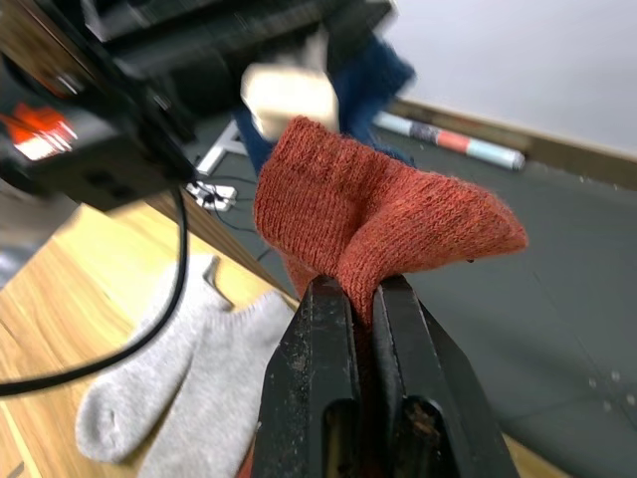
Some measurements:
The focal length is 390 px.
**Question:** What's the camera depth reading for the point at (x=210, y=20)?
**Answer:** 10.1 cm

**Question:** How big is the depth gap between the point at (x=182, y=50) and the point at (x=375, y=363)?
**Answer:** 2.5 cm

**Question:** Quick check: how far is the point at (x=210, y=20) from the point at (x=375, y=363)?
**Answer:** 9.4 cm

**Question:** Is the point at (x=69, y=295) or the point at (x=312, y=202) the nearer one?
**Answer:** The point at (x=312, y=202)

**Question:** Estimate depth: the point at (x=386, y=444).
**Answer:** 6.3 cm

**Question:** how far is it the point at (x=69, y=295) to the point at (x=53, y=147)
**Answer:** 41.3 cm

